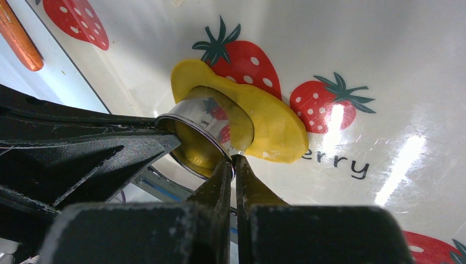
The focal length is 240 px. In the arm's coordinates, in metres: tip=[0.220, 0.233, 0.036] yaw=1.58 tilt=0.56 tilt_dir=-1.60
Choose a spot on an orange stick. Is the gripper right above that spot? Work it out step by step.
Orange stick: at (12, 30)
Spot straight below the gripper: (245, 144)
Offset right in the image ≈ -0.269 m
Offset up in the image ≈ 0.011 m
Image right, in the arm's axes = (cos(yaw), sin(yaw)) = (cos(1.58), sin(1.58)) = (-0.009, 1.000)
Image up, in the arm's axes = (-sin(yaw), cos(yaw)) = (-1.000, -0.009)
Move = offset right × image right + offset up × image up = -0.269 × (-0.009, 1.000) + 0.011 × (-1.000, -0.009) = (-0.009, -0.269) m
Goal = tip + move = (0.220, 0.233) + (-0.009, -0.269) = (0.211, -0.036) m
Distance to move = √((-0.009)² + (-0.269)²) = 0.269 m
Lined up (within 0.02 m)? 0.269 ≥ 0.02, so no
